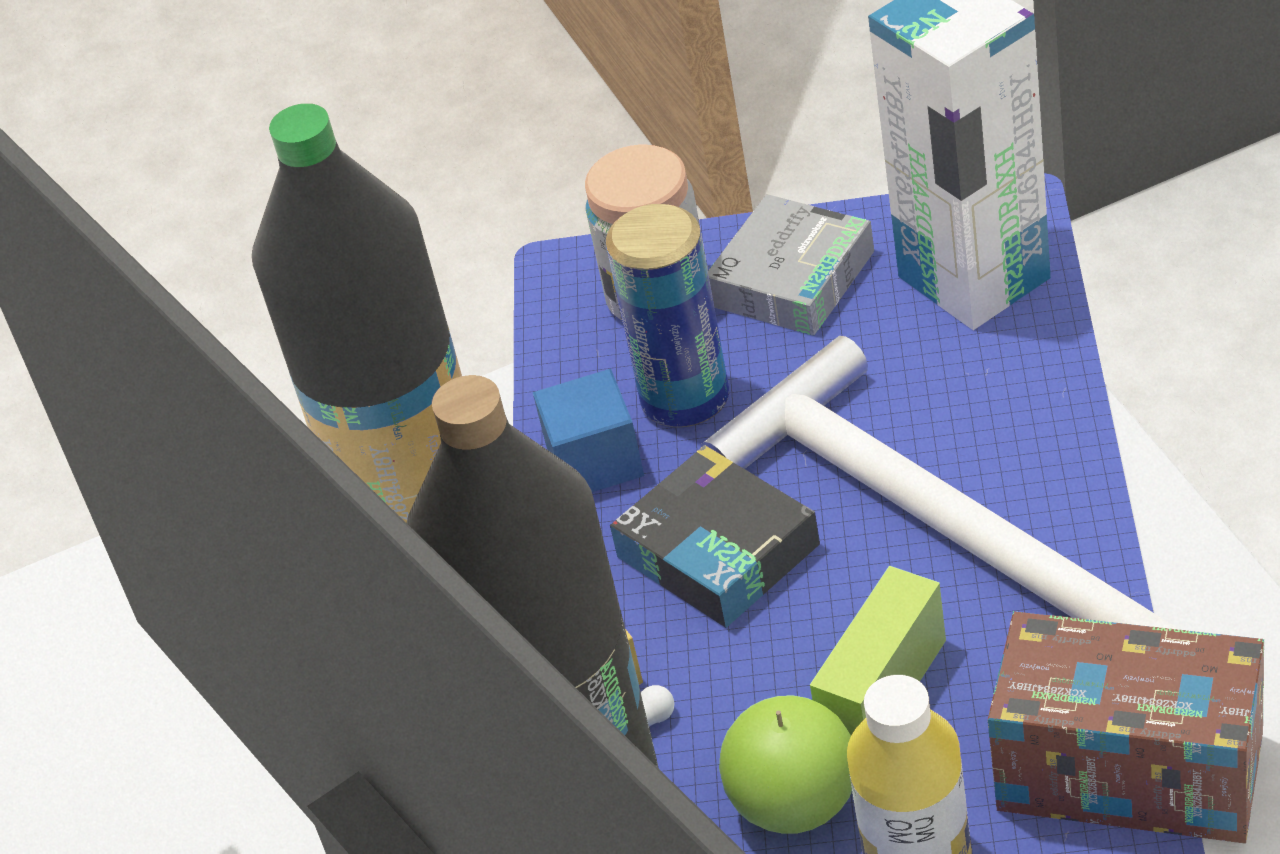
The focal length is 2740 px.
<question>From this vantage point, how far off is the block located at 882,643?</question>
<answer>Approximately 1.41 m.</answer>
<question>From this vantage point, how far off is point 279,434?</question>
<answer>Approximately 0.91 m.</answer>
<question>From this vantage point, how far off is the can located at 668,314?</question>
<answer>Approximately 1.53 m.</answer>
